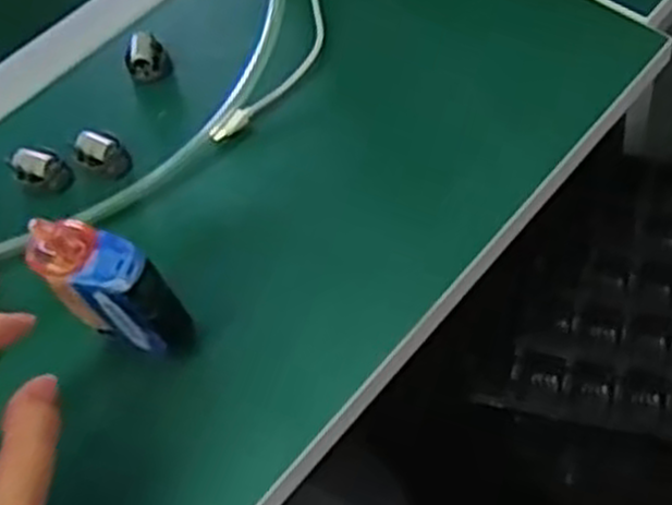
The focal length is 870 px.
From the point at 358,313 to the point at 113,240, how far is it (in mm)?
127

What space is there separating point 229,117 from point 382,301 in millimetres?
146

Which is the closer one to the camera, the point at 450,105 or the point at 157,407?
the point at 157,407

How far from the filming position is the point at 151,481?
44.0cm

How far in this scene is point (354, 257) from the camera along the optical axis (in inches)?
19.16

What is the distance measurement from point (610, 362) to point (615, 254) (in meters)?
0.087

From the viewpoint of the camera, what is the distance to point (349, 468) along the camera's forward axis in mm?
675

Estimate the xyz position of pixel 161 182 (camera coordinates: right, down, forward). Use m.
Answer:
(-0.094, -0.041, 0.516)

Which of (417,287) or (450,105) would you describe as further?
(450,105)

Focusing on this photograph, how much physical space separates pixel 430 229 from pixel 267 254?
9.0 cm

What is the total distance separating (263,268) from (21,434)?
154mm

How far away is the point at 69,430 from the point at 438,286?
187 millimetres

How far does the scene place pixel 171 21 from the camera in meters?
0.590

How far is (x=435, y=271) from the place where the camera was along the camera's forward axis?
0.469 meters

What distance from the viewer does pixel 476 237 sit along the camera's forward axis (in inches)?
18.70

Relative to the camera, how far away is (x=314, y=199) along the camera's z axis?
1.681 ft

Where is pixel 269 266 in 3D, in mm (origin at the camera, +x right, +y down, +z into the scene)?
(-33, 7, 491)

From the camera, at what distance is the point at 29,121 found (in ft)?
1.846

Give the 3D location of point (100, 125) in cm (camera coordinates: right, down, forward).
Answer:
(-13.5, -7.6, 54.7)

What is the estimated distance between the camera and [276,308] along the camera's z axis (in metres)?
0.476
